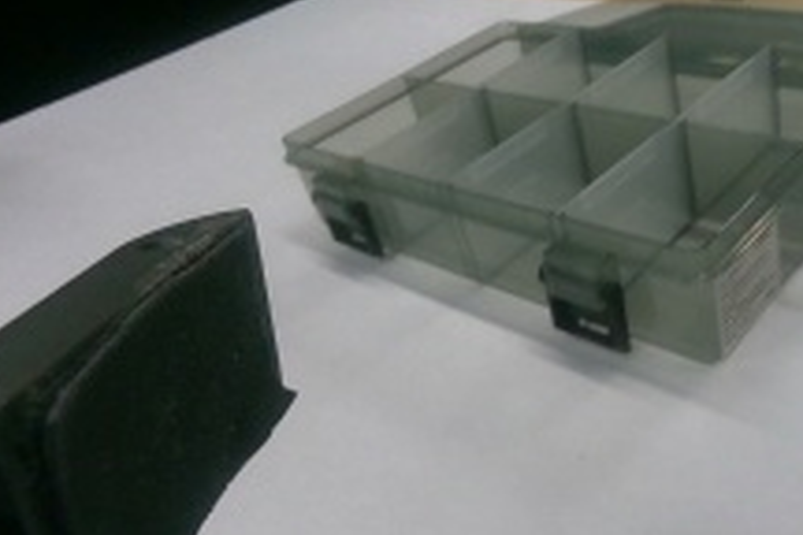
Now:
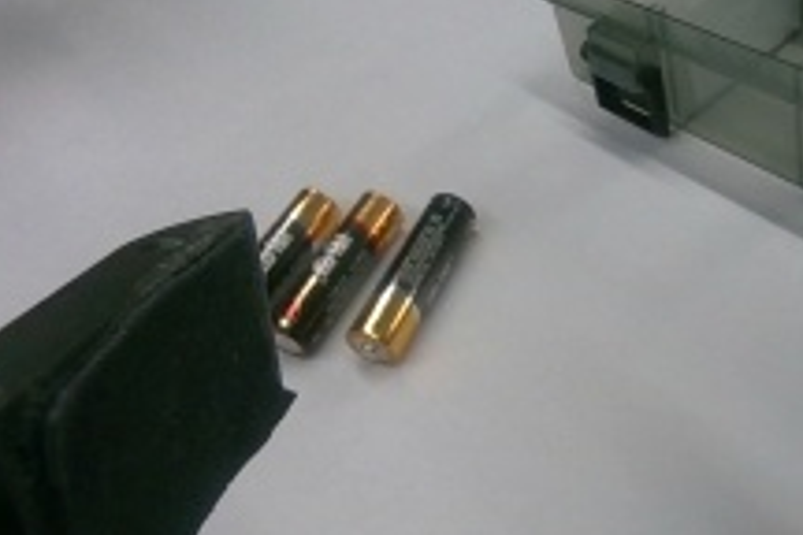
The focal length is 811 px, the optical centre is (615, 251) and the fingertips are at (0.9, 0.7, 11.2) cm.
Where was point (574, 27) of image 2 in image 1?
[308, 182]
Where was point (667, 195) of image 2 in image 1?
[376, 298]
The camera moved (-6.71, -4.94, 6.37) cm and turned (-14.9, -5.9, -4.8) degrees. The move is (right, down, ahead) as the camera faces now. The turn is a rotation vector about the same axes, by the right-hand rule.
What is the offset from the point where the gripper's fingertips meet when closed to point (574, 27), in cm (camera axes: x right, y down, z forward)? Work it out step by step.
In image 1: (308, 182)
Lens distortion: small
With the camera's turn undone = (308, 182) rotated by (14.9, 5.9, 4.8) degrees = (401, -58)
Disparity in x = 401 - 574 = -173 px
Pixels from centre = 401 - 615 = -214 px
Depth = (focal length × move right - pixels from centre × move ahead) / disparity = (811 × (-6.71) - (-214) × 6.37) / (-173) = (-5441.81 - (-1363.18)) / (-173) = -4078.63 / (-173) = 23.6 cm
Right of the camera = (x - centre x) × depth / focal length = (574 - 615) × 23.6 / 811 = -1.2 cm
Down from the camera = (y - centre y) × depth / focal length = (27 - 251) × 23.6 / 811 = -6.5 cm
From the fingertips = (right, down, depth) - fingertips = (-1.2, -6.5, 23.6) - (0.9, 0.7, 11.2) = (-2.1, -7.2, 12.4) cm
Would closing now pinch that exact spot? no
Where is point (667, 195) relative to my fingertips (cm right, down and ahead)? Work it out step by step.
In image 1: (376, 298)
Lens distortion: small
With the camera's turn undone = (376, 298) rotated by (14.9, 5.9, 4.8) degrees = (466, 69)
Disparity in x = 466 - 667 = -201 px
Pixels from centre = 466 - 615 = -149 px
Depth = (focal length × move right - pixels from centre × move ahead) / disparity = (811 × (-6.71) - (-149) × 6.37) / (-201) = (-5441.81 - (-949.13)) / (-201) = -4492.68 / (-201) = 22.4 cm
Right of the camera = (x - centre x) × depth / focal length = (667 - 615) × 22.4 / 811 = 1.4 cm
Down from the camera = (y - centre y) × depth / focal length = (195 - 251) × 22.4 / 811 = -1.5 cm
From the fingertips = (right, down, depth) - fingertips = (1.4, -1.5, 22.4) - (0.9, 0.7, 11.2) = (0.5, -2.2, 11.2) cm
Would closing now pinch that exact spot? no
